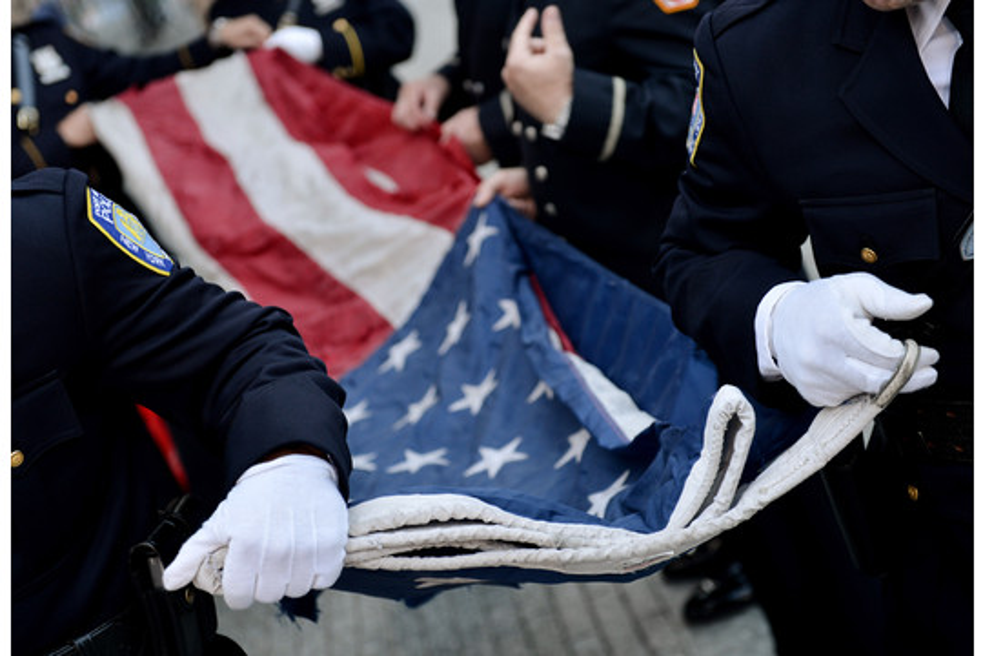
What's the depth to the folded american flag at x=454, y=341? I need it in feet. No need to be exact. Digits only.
7
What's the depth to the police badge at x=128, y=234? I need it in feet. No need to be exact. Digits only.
5
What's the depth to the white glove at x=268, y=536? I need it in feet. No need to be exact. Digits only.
4
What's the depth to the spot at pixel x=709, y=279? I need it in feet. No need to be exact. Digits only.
5
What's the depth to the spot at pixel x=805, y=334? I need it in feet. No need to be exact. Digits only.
5
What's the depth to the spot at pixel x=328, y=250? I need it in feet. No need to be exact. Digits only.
8
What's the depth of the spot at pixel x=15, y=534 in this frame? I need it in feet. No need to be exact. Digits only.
5
